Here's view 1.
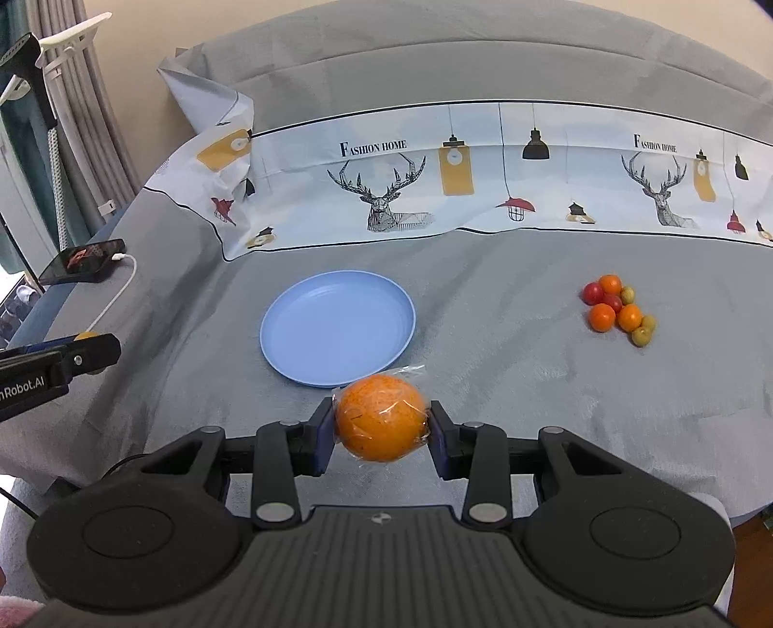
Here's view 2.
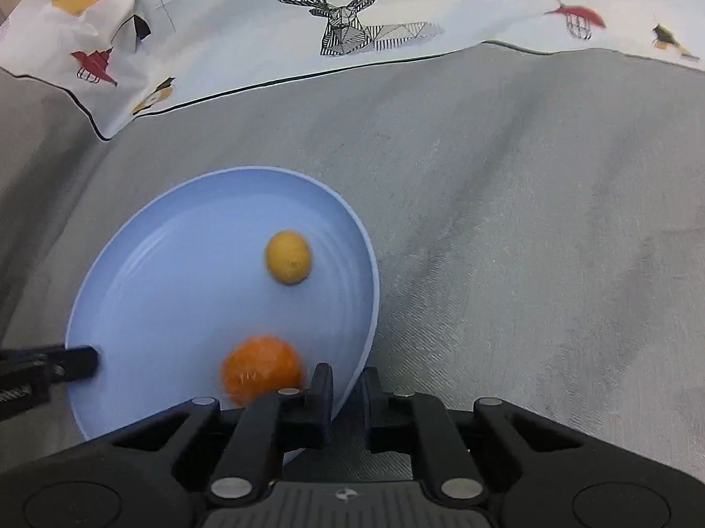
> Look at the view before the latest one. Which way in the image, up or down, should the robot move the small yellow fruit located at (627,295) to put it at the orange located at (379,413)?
down
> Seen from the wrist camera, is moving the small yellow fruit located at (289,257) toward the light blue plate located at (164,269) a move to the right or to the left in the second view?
left
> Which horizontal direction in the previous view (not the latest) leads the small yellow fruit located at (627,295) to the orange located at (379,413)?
left
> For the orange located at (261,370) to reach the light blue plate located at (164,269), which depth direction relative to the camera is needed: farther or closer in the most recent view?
farther
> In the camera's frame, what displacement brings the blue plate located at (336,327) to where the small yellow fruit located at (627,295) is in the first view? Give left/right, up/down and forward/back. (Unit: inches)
right 16.2, then up 1.8, then back 1.3
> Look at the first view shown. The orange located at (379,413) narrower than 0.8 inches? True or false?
false
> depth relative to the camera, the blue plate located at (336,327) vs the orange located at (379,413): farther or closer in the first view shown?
farther
